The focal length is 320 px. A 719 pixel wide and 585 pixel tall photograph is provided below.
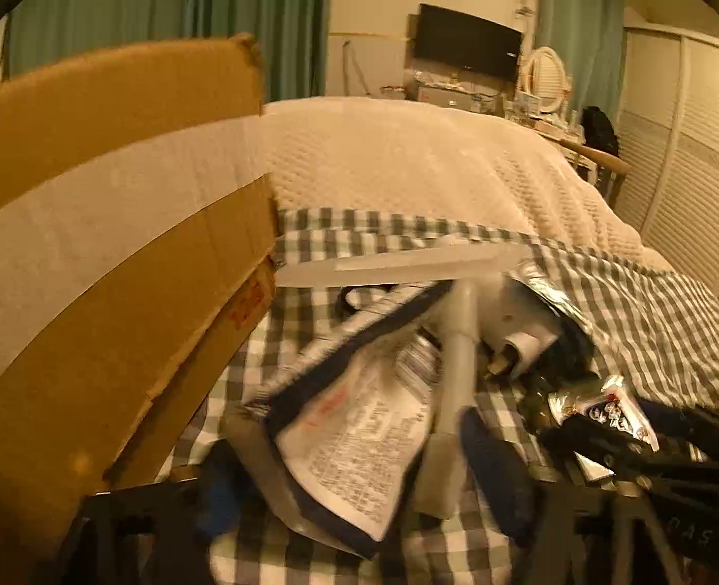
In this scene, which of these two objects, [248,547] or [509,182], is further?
[509,182]

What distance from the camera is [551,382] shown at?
13.8 centimetres

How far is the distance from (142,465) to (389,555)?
0.326 feet

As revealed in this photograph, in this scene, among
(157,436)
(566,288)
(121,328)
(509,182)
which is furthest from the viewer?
(509,182)

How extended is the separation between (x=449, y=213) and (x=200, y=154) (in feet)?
0.726

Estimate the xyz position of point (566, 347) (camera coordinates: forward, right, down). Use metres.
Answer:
(0.140, 0.110, 0.026)

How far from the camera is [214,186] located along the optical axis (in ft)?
0.360

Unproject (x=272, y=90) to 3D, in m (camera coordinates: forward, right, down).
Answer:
(1.776, -0.580, -1.381)

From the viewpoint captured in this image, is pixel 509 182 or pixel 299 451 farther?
pixel 509 182

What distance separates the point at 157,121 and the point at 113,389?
0.274 feet

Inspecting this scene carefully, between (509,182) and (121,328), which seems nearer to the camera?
(121,328)

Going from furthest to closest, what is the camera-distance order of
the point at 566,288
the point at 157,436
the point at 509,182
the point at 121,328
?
the point at 509,182, the point at 566,288, the point at 157,436, the point at 121,328

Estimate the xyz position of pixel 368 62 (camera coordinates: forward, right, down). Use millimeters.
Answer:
(1661, 49, -1499)

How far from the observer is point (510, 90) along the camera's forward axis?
1.693 m

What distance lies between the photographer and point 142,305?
8.4cm

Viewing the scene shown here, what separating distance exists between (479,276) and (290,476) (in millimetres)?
144

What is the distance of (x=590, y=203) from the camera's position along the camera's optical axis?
35.7 cm

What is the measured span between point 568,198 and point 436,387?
13.80 inches

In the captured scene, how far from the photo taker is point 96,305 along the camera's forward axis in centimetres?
6.5

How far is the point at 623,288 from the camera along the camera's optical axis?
21.8 centimetres

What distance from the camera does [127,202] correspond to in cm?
7.1

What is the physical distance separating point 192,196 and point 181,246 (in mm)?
19

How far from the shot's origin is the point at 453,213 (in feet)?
0.891
